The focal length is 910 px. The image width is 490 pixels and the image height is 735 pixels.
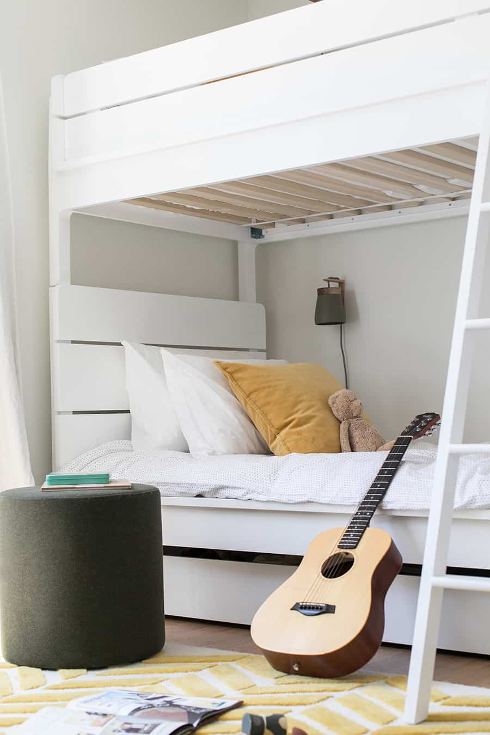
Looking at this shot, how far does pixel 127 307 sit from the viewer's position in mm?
3246

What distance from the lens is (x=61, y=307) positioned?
9.98 feet

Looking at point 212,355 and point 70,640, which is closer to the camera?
point 70,640

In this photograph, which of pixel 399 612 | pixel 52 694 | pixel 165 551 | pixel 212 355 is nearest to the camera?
pixel 52 694

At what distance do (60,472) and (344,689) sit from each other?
52.0 inches

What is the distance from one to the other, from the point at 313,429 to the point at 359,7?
3.98ft

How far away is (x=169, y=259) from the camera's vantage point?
145 inches

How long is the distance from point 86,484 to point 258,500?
48 centimetres

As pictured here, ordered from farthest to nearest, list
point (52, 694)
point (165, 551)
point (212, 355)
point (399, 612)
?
point (212, 355) > point (165, 551) > point (399, 612) > point (52, 694)

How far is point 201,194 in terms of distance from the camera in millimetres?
3096

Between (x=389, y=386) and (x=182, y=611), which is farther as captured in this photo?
(x=389, y=386)

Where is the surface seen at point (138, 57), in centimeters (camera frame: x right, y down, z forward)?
(-33, -95, 278)

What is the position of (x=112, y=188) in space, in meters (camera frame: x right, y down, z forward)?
(-0.42, -0.56, 2.85)

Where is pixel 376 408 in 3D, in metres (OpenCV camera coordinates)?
(0.53, 0.16, 3.64)

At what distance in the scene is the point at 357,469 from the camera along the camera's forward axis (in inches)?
92.4

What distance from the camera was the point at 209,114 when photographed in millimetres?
2602

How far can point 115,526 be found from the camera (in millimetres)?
2186

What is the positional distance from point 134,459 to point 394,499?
92 centimetres

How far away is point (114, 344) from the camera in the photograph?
3203mm

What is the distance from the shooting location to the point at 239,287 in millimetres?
3947

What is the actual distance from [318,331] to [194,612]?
1.53 metres

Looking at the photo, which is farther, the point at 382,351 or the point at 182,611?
the point at 382,351

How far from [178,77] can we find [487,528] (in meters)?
1.55
